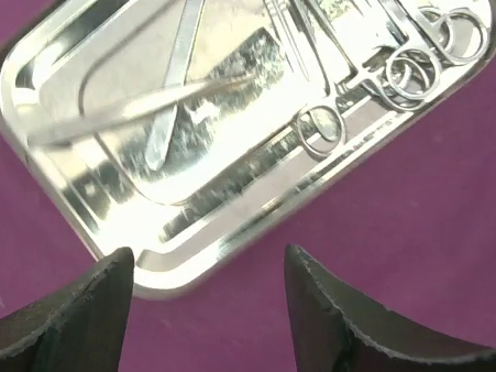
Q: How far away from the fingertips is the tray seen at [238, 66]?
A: 4.6 inches
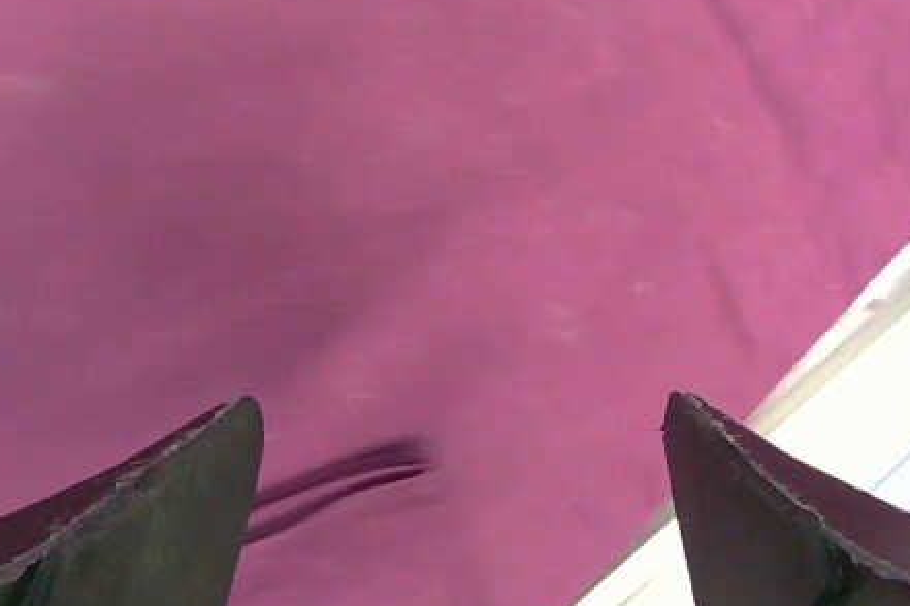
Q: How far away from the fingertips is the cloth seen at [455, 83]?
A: 3.5 inches
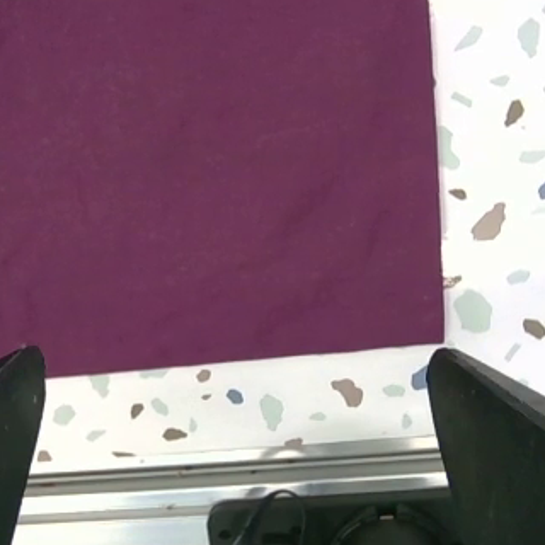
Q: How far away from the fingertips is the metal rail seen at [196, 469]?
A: 9.9 inches
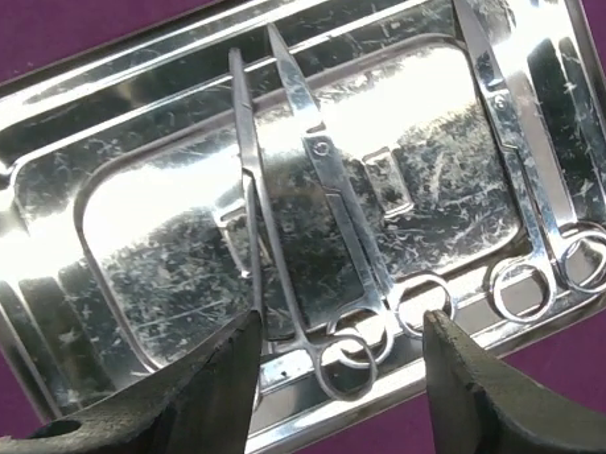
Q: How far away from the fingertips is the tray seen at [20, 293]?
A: 5.0 inches
